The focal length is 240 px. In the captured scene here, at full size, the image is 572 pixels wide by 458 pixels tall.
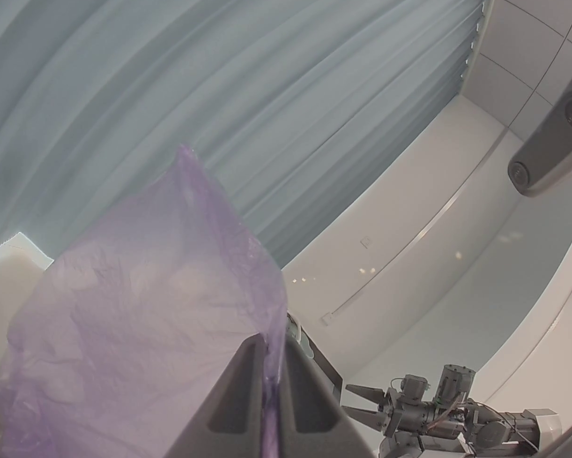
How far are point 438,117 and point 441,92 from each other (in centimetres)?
38.8

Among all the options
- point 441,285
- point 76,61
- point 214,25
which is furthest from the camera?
point 441,285

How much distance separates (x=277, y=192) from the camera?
1079 mm

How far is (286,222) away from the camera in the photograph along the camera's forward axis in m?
1.36

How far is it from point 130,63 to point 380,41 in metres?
0.90

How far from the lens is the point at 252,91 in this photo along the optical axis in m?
0.63

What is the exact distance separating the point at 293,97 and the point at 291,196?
0.52 metres

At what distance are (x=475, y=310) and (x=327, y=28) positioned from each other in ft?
6.16

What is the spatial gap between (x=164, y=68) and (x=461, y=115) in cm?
248.7

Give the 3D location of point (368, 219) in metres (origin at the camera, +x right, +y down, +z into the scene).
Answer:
(0.674, -0.075, 1.931)

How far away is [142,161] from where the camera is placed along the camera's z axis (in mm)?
527

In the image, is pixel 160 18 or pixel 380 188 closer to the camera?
pixel 160 18

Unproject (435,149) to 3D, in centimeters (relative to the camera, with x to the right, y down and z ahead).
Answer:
(132.1, -66.8, 188.2)

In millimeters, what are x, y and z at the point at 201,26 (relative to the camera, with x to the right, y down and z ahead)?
(-188, -469, 432)

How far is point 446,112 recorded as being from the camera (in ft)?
6.18

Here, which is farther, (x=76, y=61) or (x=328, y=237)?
(x=328, y=237)

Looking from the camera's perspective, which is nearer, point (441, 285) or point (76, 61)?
point (76, 61)

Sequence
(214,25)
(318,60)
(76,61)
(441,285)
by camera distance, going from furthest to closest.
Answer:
(441,285) > (318,60) > (214,25) > (76,61)

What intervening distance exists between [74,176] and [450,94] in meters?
2.66

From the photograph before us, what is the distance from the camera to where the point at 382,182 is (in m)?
1.94

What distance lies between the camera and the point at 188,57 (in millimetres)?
456

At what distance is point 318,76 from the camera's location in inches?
28.82

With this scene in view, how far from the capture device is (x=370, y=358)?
5.735 feet
